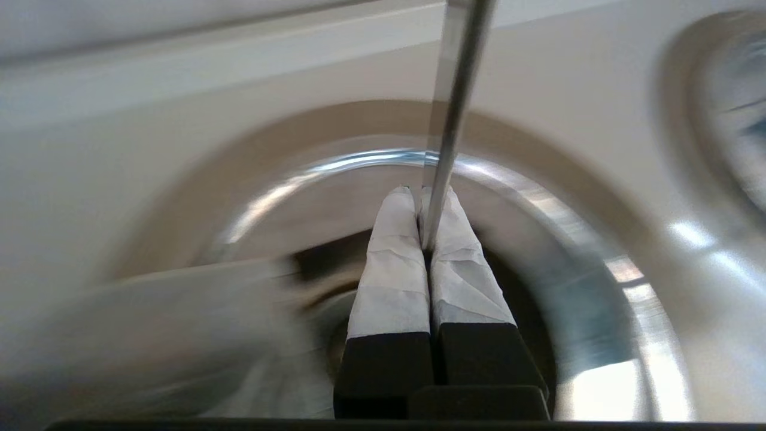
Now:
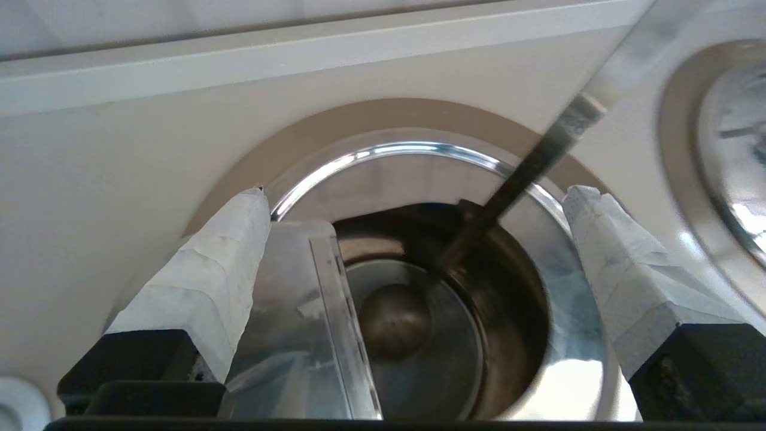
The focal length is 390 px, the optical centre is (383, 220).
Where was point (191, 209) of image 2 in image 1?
[111, 251]
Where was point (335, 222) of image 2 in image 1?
[295, 256]
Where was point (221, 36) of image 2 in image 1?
[145, 42]
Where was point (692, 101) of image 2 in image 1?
[688, 83]
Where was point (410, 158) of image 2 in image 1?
[379, 168]
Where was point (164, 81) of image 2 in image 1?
[78, 99]
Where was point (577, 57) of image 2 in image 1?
[557, 46]
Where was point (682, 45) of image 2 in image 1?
[666, 26]
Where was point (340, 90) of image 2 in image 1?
[293, 97]
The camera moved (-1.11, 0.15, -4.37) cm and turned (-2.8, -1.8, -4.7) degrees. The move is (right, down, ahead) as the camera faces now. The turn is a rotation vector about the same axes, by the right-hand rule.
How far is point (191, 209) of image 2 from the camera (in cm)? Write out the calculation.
Match in image 1: (111, 251)
Lens distortion: small
Without the rotation = (111, 251) rotated by (2.8, 1.8, 4.7) degrees = (128, 210)
Parallax in x = 128 − 191 = -63 px
Pixels from centre = 128 − 383 = -255 px
Depth = (focal length × move right − pixels from centre × move ahead) / parallax = (390 × (-1.11) − (-255) × (-4.37)) / (-63) = (-432.9 − 1114.35) / (-63) = -1547.25 / (-63) = 24.6 cm
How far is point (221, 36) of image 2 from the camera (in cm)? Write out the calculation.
Match in image 1: (145, 42)
Lens distortion: small
Without the rotation = (145, 42) rotated by (2.8, 1.8, 4.7) degrees = (172, 3)
Parallax in x = 172 − 221 = -49 px
Pixels from centre = 172 − 383 = -211 px
Depth = (focal length × move right − pixels from centre × move ahead) / parallax = (390 × (-1.11) − (-211) × (-4.37)) / (-49) = (-432.9 − 922.07) / (-49) = -1354.97 / (-49) = 27.7 cm
